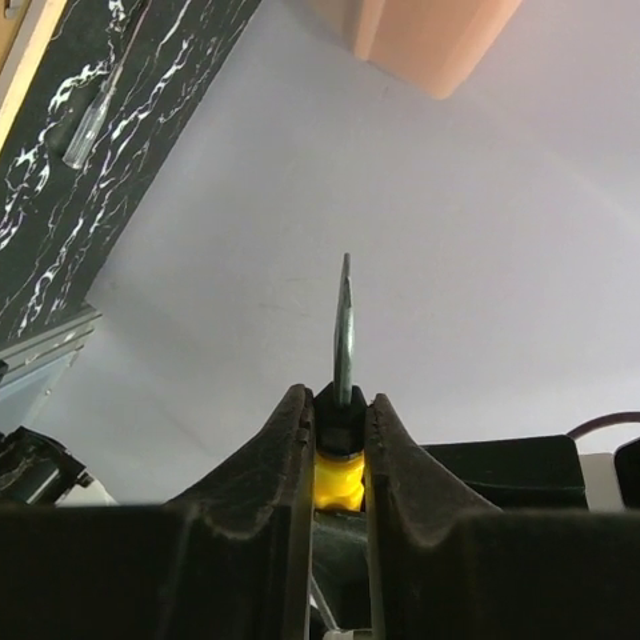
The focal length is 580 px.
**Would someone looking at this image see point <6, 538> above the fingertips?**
No.

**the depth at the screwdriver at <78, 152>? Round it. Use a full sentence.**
Looking through the camera, the screwdriver at <78, 152> is about 44 cm away.

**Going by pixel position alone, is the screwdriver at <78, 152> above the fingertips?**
Yes.

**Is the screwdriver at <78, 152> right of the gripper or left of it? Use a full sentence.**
To center on the screwdriver at <78, 152>, the arm must translate left.

